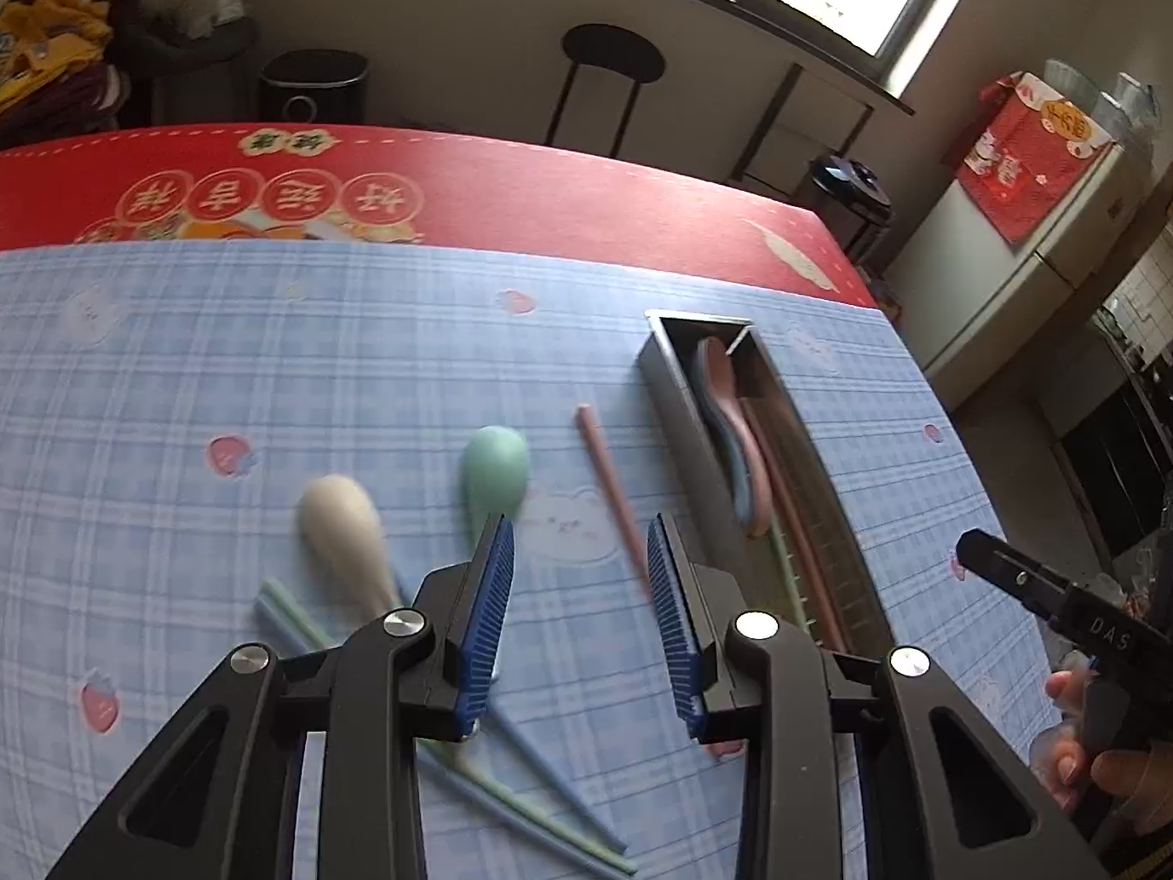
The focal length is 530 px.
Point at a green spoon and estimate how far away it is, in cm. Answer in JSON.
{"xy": [497, 453], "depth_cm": 28.0}
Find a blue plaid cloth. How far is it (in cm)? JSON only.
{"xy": [304, 372], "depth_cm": 28.4}
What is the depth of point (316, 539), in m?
0.221
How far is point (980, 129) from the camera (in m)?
1.265
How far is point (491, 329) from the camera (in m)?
0.354
